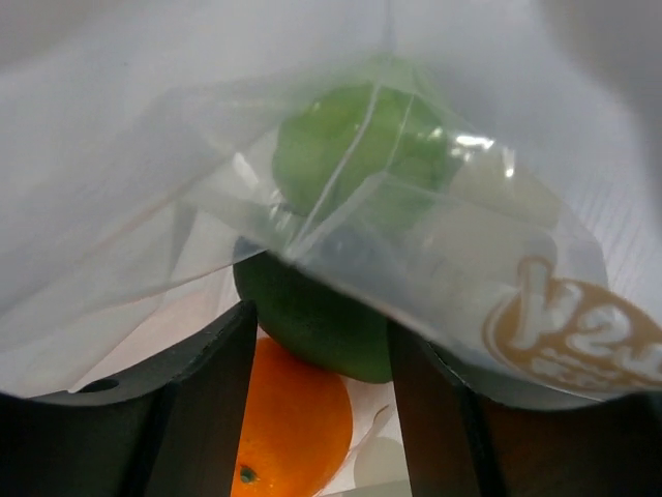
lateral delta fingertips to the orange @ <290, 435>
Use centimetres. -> 1.1 to the left
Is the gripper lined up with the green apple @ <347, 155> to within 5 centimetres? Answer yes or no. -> yes
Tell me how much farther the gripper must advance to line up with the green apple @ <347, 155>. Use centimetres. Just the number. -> 6.3
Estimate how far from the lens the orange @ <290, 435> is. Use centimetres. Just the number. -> 14.7
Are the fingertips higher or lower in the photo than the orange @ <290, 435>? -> higher
